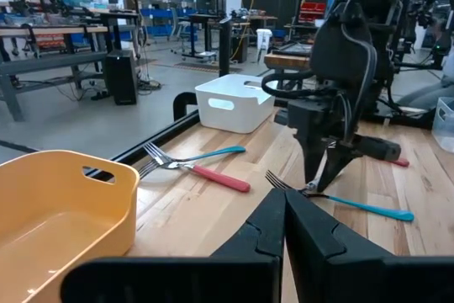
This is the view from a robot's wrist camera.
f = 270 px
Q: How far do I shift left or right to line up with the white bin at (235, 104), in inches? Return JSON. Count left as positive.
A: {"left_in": 2.4}
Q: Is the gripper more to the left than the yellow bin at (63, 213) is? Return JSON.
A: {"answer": false}
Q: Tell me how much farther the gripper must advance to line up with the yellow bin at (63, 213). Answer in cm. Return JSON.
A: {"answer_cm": 16.8}
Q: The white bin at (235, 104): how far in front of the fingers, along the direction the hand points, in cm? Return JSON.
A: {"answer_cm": 44.2}
